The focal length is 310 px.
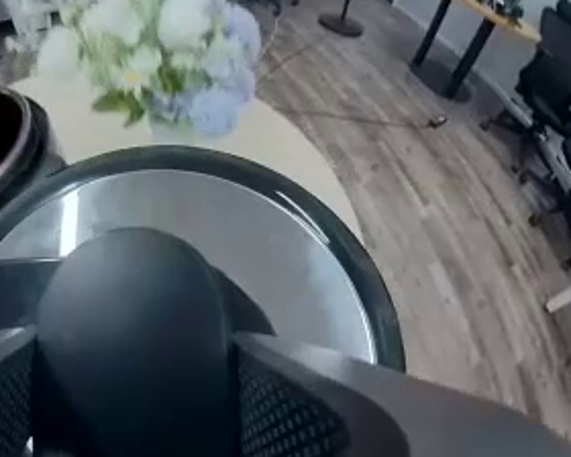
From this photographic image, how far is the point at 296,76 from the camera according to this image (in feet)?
6.75

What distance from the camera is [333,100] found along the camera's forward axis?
202.0cm

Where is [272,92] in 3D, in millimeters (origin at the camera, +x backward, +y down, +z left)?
(-1897, -839, 40)

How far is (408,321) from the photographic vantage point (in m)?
1.45

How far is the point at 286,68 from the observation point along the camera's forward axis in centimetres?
208.8

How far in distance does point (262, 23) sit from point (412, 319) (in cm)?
239.2

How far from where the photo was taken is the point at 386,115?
2100 mm

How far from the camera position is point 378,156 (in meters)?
1.86

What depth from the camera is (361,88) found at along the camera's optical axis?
218.9cm

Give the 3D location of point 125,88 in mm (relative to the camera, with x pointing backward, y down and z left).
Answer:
(-192, -105, 111)

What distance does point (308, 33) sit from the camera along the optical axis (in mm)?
2467

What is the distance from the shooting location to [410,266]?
1.56 meters

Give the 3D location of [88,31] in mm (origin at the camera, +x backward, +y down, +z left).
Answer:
(-169, -150, 133)
